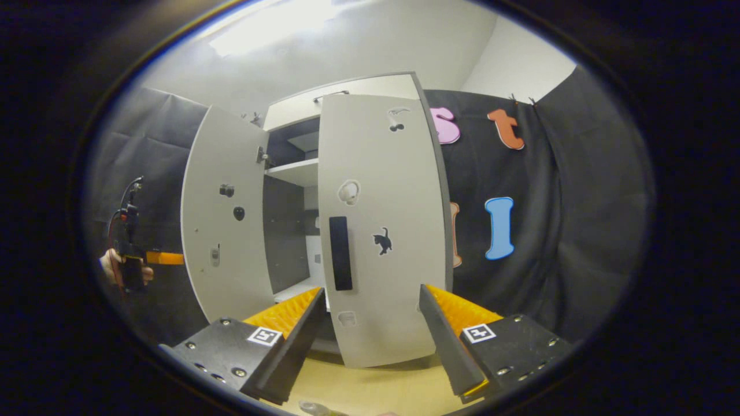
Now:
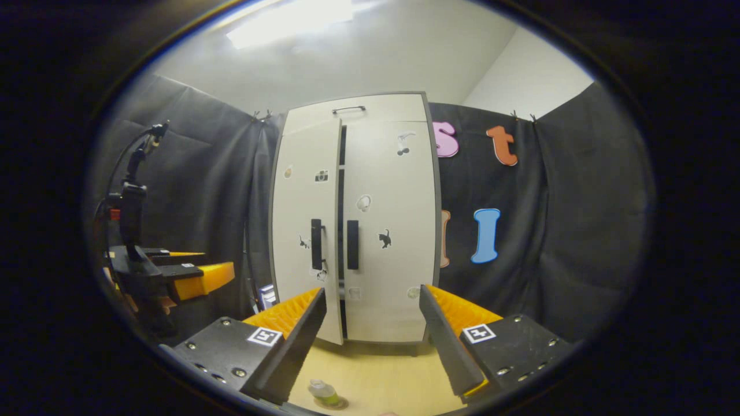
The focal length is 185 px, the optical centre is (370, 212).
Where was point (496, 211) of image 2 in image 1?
[508, 200]
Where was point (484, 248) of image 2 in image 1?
[498, 242]
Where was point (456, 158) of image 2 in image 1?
[458, 144]
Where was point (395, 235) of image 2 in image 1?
[395, 234]
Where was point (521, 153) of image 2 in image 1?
[527, 137]
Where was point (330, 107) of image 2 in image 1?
[311, 96]
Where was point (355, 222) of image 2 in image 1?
[341, 219]
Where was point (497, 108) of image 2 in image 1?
[495, 92]
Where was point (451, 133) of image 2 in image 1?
[450, 118]
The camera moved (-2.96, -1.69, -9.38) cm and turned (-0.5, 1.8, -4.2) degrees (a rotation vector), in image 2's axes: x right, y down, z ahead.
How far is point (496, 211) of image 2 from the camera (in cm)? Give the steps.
Match in image 1: (508, 200)
Lens distortion: too large to triangulate
Depth by eye ≈ 79.2 cm
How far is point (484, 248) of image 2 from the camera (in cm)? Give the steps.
Match in image 1: (498, 242)
Lens distortion: too large to triangulate
Depth by eye ≈ 80.6 cm
